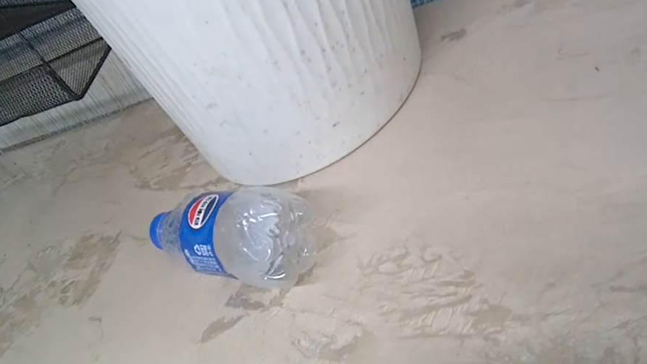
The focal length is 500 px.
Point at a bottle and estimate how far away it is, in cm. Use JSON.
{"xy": [242, 234], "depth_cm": 29.6}
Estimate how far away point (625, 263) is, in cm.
24.5
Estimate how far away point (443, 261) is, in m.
0.293
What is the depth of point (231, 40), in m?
0.313
